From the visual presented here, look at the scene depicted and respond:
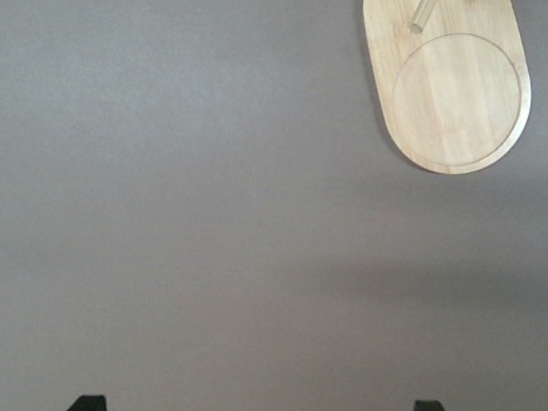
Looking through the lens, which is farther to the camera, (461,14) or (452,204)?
(452,204)

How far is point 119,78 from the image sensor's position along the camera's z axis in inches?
20.15

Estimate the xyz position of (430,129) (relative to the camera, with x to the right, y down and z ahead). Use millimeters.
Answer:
(148, -72, 489)

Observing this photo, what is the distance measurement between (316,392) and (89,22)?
43.7cm

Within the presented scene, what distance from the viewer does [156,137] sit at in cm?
51.8

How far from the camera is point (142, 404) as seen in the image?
1.840 ft

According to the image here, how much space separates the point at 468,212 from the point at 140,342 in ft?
1.197

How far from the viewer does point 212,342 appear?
545mm

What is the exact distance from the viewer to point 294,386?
546mm

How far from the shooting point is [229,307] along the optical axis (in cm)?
53.8

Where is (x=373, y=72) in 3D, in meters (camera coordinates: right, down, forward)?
(0.093, -0.124, 0.489)

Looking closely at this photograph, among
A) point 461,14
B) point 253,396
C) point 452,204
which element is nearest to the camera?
point 461,14

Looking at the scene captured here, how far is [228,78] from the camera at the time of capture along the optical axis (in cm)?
50.5

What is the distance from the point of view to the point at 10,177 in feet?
1.750

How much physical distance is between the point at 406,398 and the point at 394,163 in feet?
0.821

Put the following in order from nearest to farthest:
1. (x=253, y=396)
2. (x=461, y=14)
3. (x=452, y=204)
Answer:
1. (x=461, y=14)
2. (x=452, y=204)
3. (x=253, y=396)

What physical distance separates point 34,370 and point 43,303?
7.9cm

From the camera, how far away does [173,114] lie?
51.4cm

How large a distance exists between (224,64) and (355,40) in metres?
0.126

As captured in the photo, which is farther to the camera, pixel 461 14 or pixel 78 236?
pixel 78 236

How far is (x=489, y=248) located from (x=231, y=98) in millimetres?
296

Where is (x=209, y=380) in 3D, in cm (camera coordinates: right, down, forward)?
(-6.9, 18.9, 55.2)
